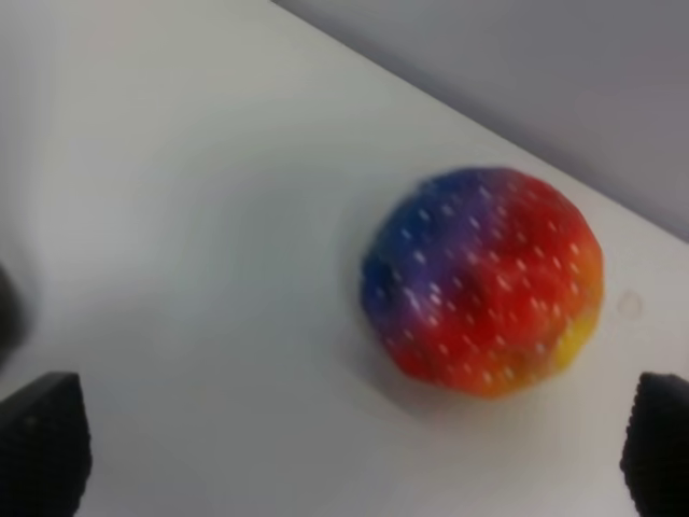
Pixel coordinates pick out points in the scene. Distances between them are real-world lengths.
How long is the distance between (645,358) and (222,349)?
135 millimetres

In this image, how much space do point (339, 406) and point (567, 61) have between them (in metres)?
0.138

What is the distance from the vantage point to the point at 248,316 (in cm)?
21.5

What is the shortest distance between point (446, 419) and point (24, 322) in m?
0.136

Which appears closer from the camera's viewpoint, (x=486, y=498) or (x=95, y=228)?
(x=486, y=498)

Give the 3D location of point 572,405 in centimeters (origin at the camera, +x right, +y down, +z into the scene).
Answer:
(6.9, 4.5, 20.2)

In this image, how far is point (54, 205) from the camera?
0.767ft

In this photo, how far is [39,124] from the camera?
0.826 feet

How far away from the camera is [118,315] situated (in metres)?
0.214

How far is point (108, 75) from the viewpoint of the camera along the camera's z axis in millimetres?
265

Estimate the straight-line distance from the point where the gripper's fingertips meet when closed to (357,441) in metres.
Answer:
0.079

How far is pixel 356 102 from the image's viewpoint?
0.864 feet

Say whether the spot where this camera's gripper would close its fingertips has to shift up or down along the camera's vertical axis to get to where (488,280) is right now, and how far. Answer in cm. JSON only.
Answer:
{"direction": "up", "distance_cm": 2.5}

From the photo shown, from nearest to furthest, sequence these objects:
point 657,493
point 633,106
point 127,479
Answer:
point 657,493, point 127,479, point 633,106

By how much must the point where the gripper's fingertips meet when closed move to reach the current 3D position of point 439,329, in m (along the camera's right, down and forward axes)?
(0.020, -0.013, 0.041)

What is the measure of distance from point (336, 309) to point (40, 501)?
125 mm

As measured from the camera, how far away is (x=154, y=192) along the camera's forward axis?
239 millimetres

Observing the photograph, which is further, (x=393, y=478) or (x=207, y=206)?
(x=207, y=206)

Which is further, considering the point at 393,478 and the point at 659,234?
the point at 659,234

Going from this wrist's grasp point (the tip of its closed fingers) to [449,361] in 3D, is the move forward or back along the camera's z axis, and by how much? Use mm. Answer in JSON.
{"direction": "forward", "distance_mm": 43}

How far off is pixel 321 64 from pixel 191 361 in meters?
0.137

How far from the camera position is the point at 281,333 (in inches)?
8.37

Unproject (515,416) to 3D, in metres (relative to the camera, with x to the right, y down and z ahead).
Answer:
(0.051, 0.048, 0.200)

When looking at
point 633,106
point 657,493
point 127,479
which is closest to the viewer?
point 657,493

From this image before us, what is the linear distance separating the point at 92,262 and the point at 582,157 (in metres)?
0.182

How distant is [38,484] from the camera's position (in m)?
0.101

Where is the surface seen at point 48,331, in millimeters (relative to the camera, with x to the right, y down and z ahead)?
(-94, 23, 210)
